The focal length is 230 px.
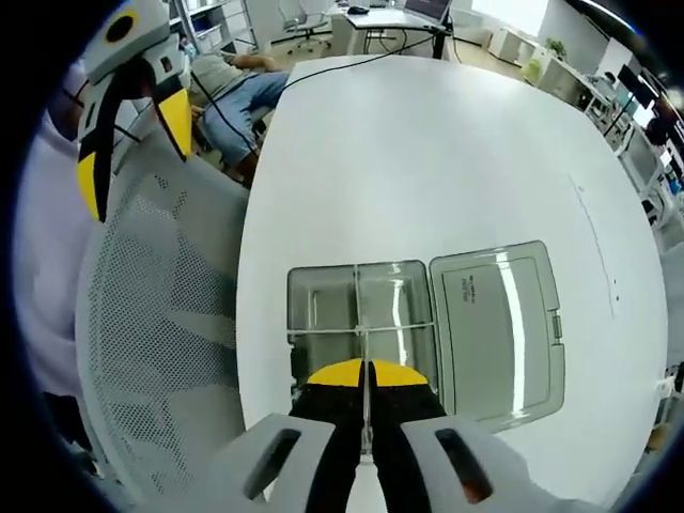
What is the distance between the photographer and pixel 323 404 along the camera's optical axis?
68 mm

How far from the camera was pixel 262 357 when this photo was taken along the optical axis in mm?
203

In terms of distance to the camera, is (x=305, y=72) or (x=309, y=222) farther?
(x=305, y=72)

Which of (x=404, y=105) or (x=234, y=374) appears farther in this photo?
(x=404, y=105)

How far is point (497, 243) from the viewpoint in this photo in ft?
0.79

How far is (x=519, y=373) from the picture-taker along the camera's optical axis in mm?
141

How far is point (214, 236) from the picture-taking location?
0.782 ft

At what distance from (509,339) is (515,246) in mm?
85

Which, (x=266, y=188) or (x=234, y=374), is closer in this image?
(x=234, y=374)

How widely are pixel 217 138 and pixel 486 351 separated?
1019mm

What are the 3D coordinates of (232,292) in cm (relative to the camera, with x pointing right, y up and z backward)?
(-16.0, -4.0, -25.3)

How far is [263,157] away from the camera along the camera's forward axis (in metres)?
0.29

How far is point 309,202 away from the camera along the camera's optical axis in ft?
0.86

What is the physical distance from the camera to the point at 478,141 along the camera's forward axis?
301mm

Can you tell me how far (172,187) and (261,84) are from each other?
38.05 inches

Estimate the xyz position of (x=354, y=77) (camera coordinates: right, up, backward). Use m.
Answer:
(-0.009, 0.407, -0.380)

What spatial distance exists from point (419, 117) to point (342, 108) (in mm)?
134
